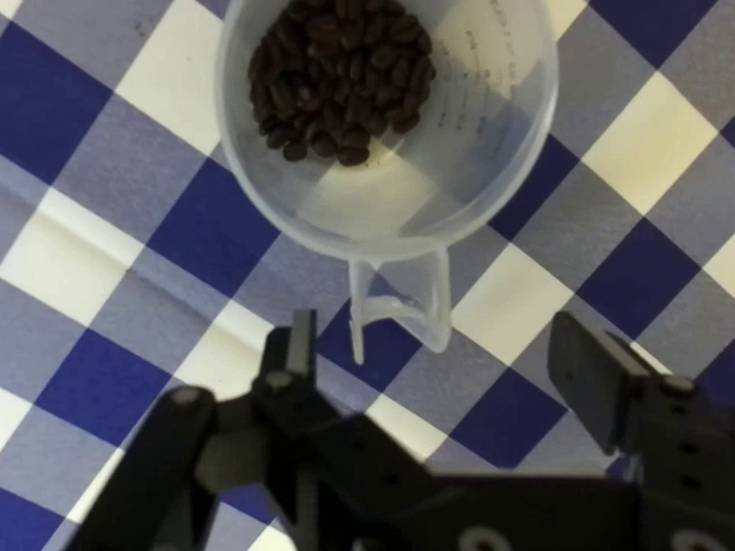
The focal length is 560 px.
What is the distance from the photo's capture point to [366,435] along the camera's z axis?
0.315ft

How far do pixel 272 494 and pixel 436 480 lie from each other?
4.5cm

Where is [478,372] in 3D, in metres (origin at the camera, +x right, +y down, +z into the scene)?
(0.052, 0.046, 0.269)

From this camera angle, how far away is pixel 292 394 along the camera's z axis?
0.377 feet

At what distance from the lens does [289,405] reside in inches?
4.39

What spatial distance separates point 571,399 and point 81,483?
0.22m

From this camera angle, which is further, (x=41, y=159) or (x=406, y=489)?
(x=41, y=159)

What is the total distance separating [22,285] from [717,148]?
0.30m

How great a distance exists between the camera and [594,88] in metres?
0.23

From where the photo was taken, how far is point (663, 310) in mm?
275

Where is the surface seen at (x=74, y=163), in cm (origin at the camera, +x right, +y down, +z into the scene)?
(-11.1, -4.3, 20.7)

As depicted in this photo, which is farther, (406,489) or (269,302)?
(269,302)

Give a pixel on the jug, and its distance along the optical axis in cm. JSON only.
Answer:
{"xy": [367, 202], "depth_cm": 21.9}

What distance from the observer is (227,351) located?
0.796 ft

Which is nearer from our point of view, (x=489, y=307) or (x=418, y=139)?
(x=418, y=139)

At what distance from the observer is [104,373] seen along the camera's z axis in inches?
9.27

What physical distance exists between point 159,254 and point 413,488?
0.561 feet

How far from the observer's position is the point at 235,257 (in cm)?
23.0
